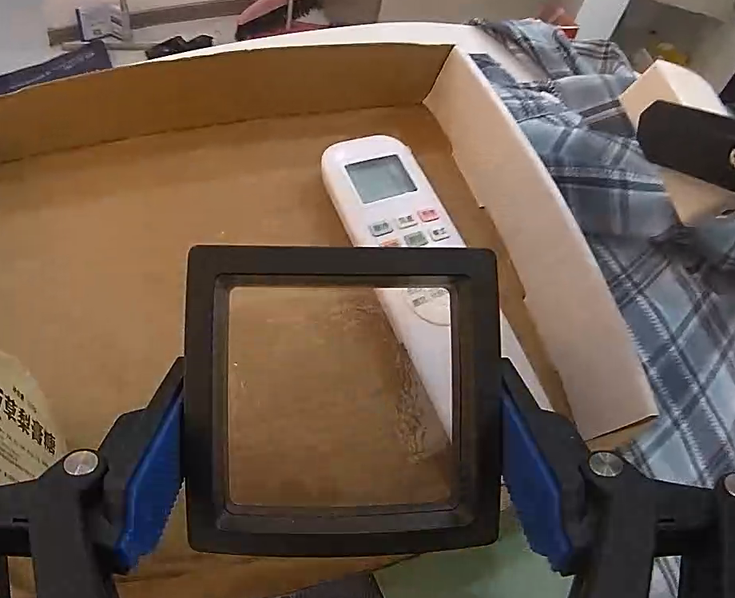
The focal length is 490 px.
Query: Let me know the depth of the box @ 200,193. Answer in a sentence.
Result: The estimated depth of the box @ 200,193 from the camera is 18.6cm.
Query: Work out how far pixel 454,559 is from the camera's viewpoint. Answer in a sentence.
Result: From the viewpoint of this photo, pixel 454,559 is 13.9cm away.
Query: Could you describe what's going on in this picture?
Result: A black gripper with blue pads is holding a dark square frame with a clear middle above a shallow cardboard box. A white remote control lies in the box, and a package with Chinese writing is partly visible at the left. Blue and grey plaid fabric is spread out to the right.
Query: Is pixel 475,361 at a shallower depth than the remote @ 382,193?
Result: yep
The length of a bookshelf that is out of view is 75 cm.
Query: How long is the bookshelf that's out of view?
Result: 75 cm
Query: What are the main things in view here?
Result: Square frame, gripper, remote control, cardboard box, package, plaid fabric
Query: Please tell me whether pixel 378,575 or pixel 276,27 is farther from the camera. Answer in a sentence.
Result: As for pixel 378,575 and pixel 276,27, the farther away is pixel 276,27.
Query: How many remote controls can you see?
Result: One
